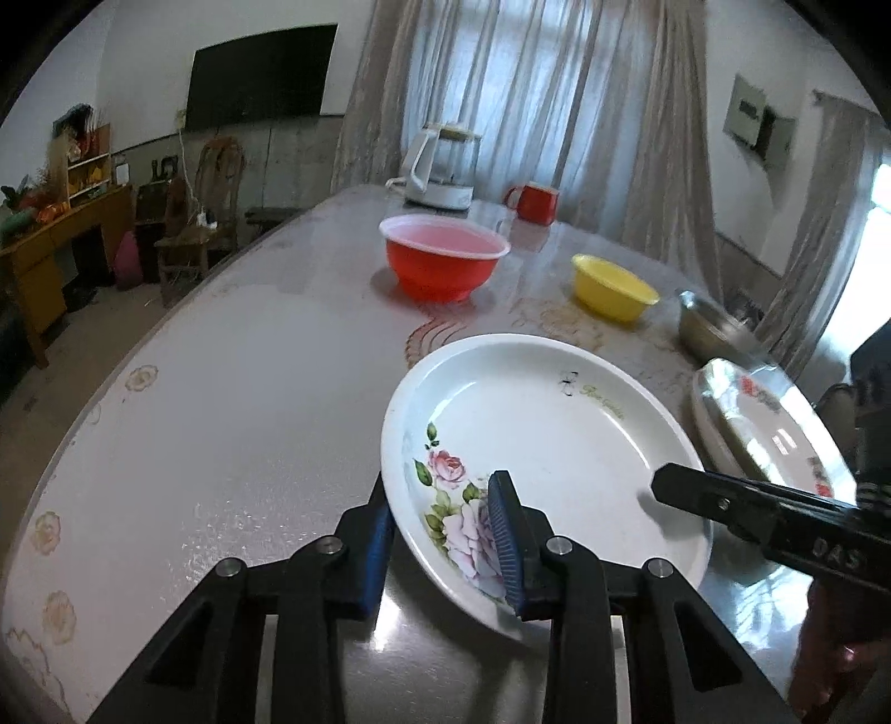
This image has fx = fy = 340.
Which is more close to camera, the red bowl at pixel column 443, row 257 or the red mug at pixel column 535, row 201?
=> the red bowl
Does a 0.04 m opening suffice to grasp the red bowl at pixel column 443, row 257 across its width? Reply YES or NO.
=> NO
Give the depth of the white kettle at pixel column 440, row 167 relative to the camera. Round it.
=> 55 cm
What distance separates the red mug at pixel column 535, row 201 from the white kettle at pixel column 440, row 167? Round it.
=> 23 cm
